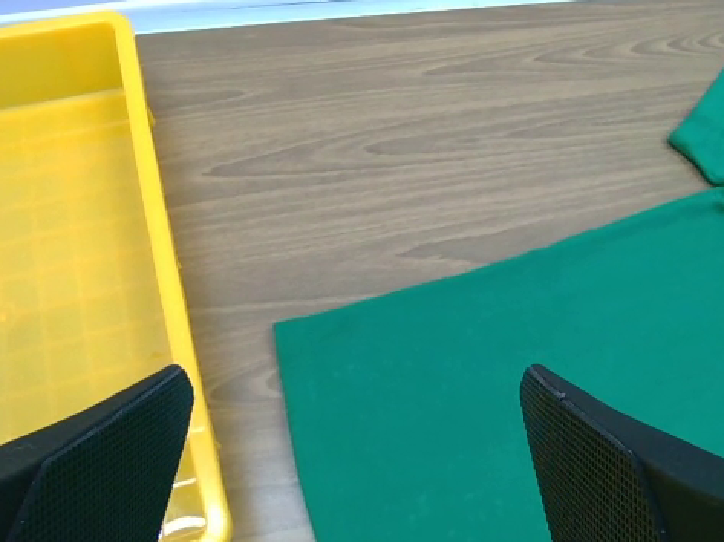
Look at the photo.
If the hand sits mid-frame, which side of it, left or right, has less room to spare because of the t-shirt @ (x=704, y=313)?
Right

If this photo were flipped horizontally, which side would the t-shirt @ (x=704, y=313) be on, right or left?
Left

